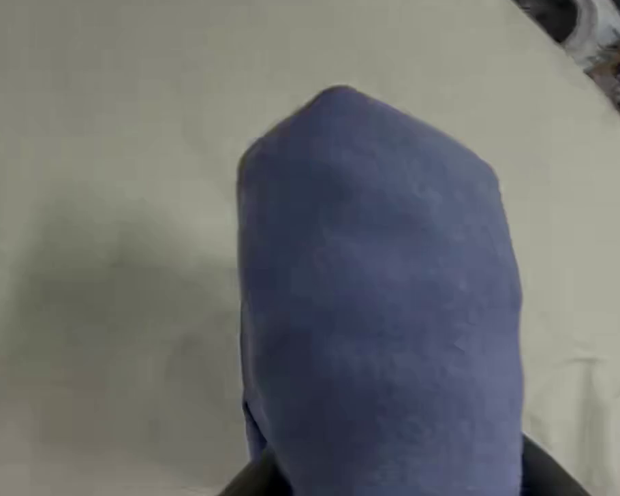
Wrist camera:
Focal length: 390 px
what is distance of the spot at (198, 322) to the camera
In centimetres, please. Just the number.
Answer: 24.0
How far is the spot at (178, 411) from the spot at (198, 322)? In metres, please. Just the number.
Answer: 0.057
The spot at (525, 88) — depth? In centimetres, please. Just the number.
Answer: 58.7
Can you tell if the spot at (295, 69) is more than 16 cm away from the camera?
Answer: yes
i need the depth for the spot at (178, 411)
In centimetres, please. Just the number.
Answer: 21.7
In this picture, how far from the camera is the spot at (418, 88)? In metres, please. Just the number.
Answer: 0.412
